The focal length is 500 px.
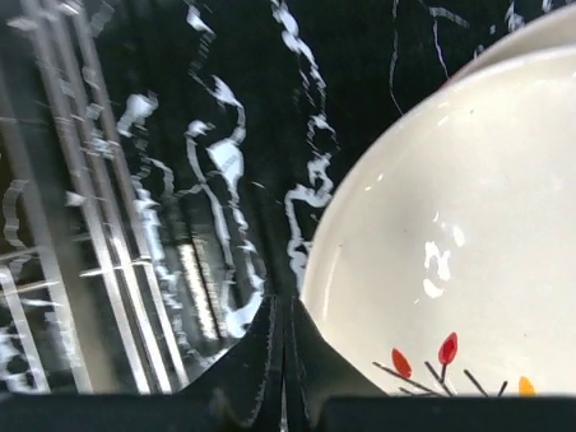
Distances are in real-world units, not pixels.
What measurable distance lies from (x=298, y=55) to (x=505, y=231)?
11.4 centimetres

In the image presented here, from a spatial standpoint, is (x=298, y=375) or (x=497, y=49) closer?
(x=298, y=375)

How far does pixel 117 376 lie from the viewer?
9.88 inches

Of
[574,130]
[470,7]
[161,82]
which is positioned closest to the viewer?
[574,130]

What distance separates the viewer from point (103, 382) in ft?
0.83

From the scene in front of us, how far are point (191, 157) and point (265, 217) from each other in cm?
4.4

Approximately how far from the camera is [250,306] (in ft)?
0.78

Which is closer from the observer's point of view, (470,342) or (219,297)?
(470,342)

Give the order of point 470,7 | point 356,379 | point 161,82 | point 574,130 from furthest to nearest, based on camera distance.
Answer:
1. point 161,82
2. point 470,7
3. point 574,130
4. point 356,379

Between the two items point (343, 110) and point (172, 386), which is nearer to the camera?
point (343, 110)

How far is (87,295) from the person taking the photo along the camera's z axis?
249 millimetres

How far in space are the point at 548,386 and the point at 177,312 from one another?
0.17m

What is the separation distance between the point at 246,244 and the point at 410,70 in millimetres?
105

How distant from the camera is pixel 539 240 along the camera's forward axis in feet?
0.62

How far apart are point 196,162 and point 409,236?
104 mm

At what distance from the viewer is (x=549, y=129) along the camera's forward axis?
183mm

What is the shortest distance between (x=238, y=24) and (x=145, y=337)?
0.15 meters

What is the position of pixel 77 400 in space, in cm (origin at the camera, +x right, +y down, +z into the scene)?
(-1.5, 1.3, 3.4)

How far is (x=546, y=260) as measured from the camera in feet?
0.62

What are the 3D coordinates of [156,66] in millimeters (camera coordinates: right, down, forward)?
(-60, -68, 232)

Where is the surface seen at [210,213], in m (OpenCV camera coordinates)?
(-0.036, -0.001, 0.235)

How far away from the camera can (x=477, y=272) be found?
18.9 centimetres

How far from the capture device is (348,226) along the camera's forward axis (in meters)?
0.19
